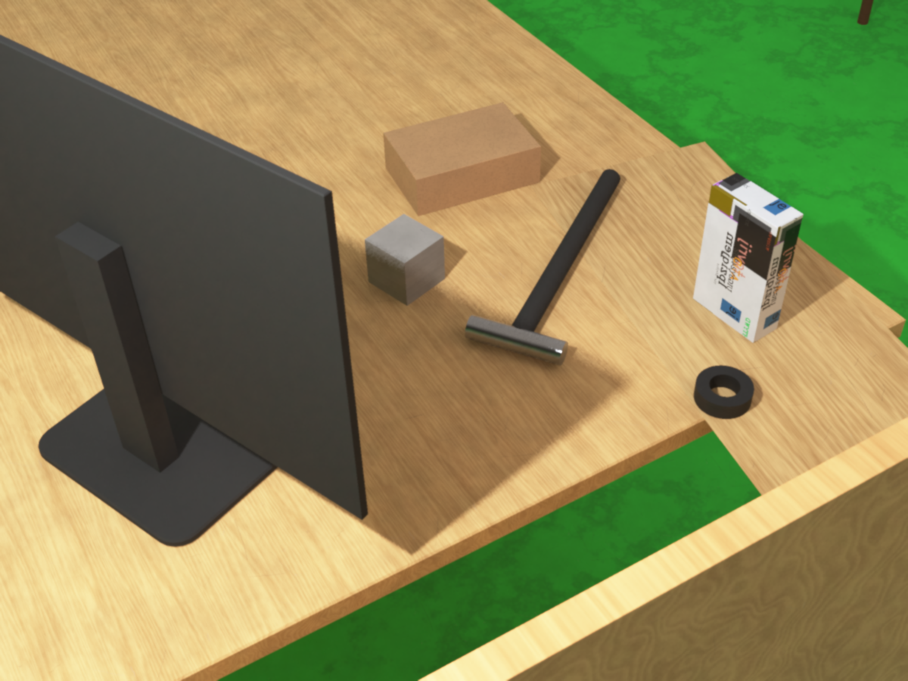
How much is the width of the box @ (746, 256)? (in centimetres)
10

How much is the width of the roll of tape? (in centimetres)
6

